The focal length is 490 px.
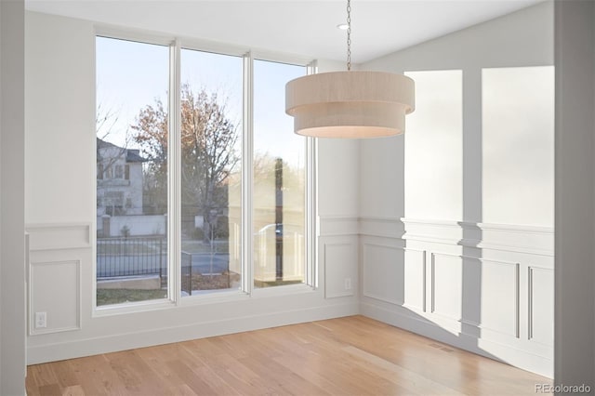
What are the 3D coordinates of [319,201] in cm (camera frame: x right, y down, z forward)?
(23, 3, 507)

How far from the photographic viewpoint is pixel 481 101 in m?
3.93

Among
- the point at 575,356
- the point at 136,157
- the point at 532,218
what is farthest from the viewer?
the point at 136,157

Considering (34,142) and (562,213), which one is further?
(34,142)

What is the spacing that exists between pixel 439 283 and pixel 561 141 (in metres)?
3.70

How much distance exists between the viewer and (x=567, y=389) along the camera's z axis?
0.77m

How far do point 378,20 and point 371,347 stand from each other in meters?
2.67

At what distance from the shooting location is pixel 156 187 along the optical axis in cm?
435

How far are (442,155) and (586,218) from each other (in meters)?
3.62

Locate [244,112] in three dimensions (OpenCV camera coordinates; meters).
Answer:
(-0.51, -0.82, 4.73)

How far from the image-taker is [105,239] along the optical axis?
13.5 feet

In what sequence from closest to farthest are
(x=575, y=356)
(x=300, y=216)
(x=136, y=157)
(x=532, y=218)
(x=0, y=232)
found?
(x=575, y=356), (x=0, y=232), (x=532, y=218), (x=136, y=157), (x=300, y=216)

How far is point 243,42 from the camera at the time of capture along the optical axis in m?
4.49

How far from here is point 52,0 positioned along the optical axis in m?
3.47

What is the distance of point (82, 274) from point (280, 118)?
2333 millimetres

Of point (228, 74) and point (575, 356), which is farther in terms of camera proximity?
point (228, 74)

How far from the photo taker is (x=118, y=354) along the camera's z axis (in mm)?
3926

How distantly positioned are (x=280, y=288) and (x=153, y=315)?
129 cm

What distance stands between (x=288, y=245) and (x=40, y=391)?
256cm

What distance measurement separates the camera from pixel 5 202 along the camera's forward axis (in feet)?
4.89

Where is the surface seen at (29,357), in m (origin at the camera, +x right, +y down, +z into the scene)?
(-2.00, 1.19, 3.66)

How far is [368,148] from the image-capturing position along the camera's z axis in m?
5.15

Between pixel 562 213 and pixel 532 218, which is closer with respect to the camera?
pixel 562 213
